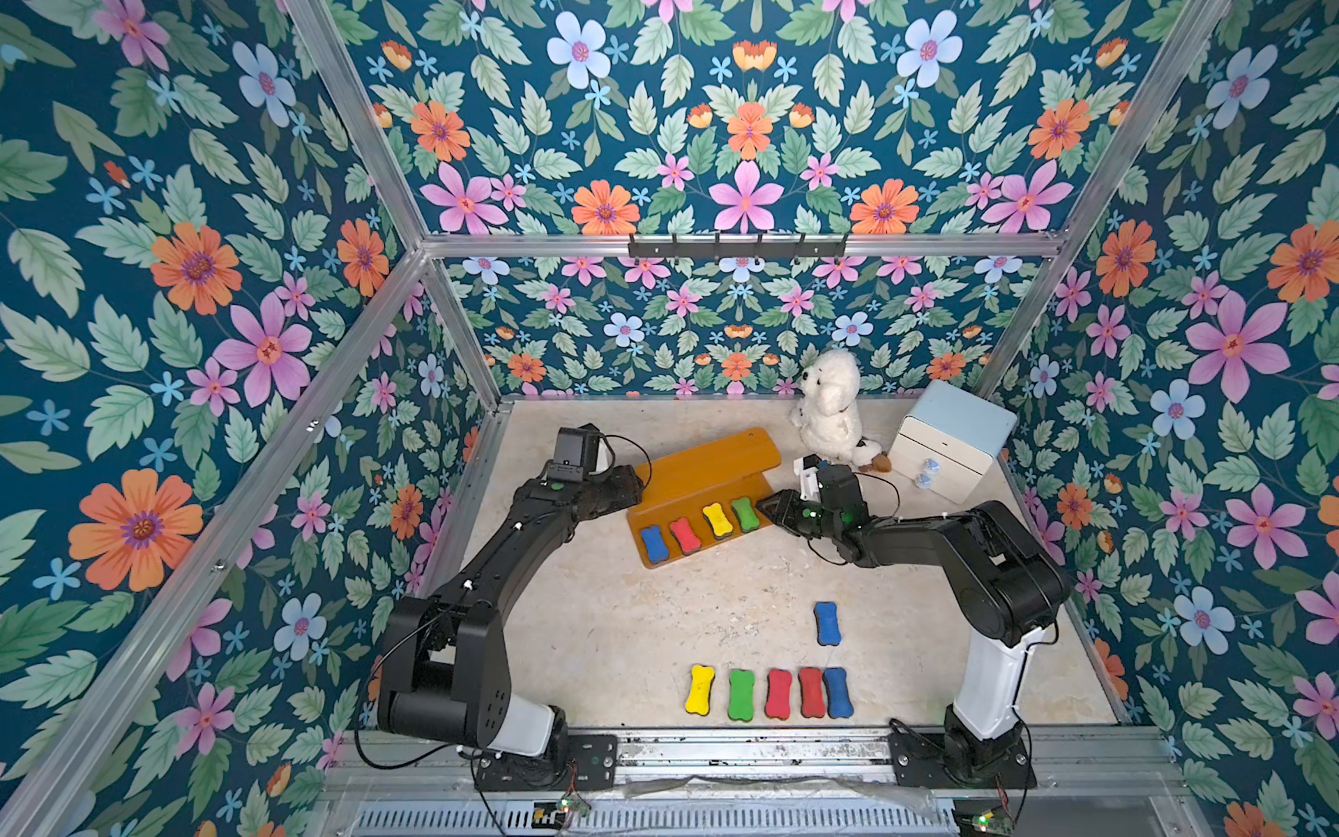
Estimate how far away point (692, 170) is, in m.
0.87
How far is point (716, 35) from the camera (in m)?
0.72
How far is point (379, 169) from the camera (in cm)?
83.2
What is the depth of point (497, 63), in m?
0.75
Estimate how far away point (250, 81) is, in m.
0.63
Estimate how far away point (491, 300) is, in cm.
106.5
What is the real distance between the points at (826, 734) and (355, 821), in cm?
68.2
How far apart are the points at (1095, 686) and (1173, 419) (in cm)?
43.8
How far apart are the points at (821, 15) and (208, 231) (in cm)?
81.2
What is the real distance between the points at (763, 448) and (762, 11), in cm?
65.5
